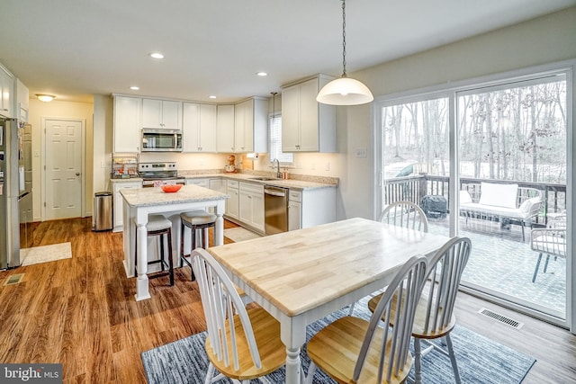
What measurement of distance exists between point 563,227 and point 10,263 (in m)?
5.71

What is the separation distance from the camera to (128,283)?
3.23 m

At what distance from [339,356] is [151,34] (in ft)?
10.1

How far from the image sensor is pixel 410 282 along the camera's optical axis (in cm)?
122

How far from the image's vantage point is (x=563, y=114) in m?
2.42

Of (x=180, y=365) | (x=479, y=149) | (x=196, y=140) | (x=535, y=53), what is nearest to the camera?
(x=180, y=365)

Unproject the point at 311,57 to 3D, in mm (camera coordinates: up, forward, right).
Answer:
(1540, 3461, 272)

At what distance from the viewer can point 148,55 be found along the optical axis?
3.41 m

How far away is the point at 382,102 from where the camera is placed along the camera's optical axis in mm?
3719

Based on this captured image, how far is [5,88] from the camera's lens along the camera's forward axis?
12.3 ft

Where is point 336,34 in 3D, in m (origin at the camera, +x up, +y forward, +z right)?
(1.47, 2.83, 0.45)

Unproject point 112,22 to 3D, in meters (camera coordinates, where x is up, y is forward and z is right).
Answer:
(1.46, 2.61, -1.50)

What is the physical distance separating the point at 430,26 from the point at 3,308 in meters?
4.49

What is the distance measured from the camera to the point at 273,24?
2.63 m

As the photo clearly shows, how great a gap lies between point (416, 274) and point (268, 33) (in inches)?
98.8

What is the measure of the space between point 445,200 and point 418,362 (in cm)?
211

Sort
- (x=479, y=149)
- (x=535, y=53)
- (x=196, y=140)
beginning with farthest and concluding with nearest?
(x=196, y=140), (x=479, y=149), (x=535, y=53)

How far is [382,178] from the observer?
12.5ft

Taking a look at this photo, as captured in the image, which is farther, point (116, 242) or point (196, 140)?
point (196, 140)

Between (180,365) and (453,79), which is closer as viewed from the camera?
(180,365)

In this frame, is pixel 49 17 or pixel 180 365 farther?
pixel 49 17

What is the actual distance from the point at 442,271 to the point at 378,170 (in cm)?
242

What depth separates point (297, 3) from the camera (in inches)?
89.2
